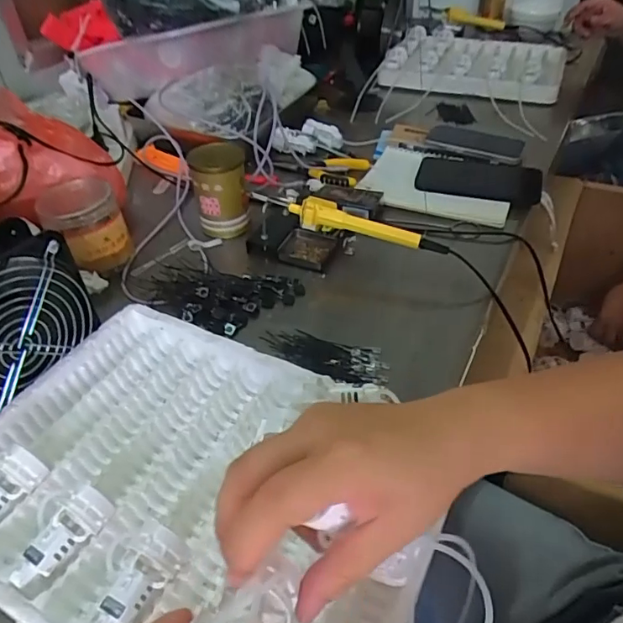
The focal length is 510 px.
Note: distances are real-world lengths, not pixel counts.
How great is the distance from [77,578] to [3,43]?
80.1 centimetres

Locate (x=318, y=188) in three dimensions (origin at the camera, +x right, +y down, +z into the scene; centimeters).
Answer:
(1.0, -17.4, 72.8)

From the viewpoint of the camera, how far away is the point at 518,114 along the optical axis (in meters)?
0.944

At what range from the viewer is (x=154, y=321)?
1.628ft

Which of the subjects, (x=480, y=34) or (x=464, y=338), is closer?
(x=464, y=338)

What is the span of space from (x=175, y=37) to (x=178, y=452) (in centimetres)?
58.8

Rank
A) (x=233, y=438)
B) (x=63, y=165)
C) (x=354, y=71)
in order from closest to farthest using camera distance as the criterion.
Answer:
(x=233, y=438) < (x=63, y=165) < (x=354, y=71)

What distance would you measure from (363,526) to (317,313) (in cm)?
40.5

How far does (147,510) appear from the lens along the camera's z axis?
38.9cm

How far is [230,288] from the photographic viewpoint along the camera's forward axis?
1.857 ft

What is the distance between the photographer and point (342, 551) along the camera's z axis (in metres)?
0.252

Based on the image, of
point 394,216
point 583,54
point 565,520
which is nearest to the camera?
point 565,520

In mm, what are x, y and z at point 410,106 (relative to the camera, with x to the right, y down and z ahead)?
(188, -389, 974)

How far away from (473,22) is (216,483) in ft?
4.070

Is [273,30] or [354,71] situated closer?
[273,30]

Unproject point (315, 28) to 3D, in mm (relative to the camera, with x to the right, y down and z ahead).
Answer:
(7, -520, 945)

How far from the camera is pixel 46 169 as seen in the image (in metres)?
0.568

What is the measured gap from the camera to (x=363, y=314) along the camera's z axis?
660mm

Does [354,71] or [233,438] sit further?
[354,71]

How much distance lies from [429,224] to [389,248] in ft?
0.256

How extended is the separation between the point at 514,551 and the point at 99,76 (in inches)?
33.52

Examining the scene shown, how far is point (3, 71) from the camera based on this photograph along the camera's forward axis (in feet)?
2.633

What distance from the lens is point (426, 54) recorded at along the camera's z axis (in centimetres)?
103.2
